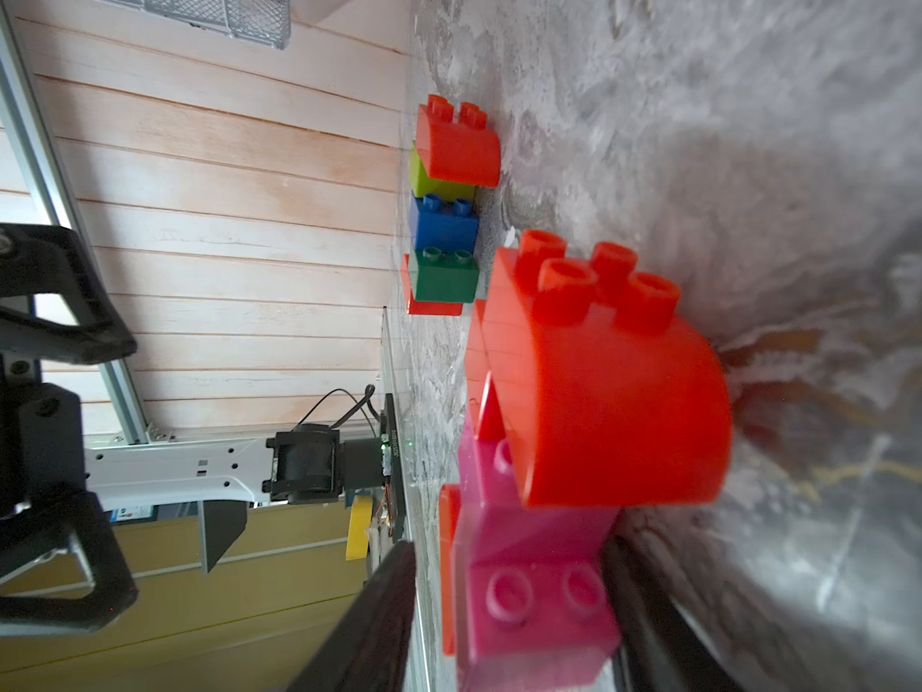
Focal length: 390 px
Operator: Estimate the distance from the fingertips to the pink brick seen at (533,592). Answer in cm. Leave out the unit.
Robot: 2.3
